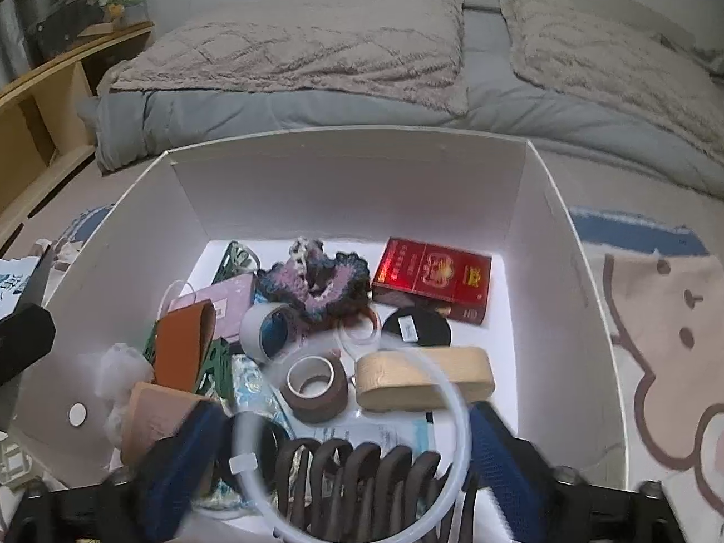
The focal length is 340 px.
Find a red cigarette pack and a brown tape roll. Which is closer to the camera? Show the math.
Red cigarette pack: at (446, 279), depth ≈ 25.1 cm
Brown tape roll: at (313, 405), depth ≈ 19.6 cm
Comparison: 19.6 < 25.1
Answer: brown tape roll
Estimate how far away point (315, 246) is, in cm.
27.1
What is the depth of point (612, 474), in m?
0.082
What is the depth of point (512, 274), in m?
0.256
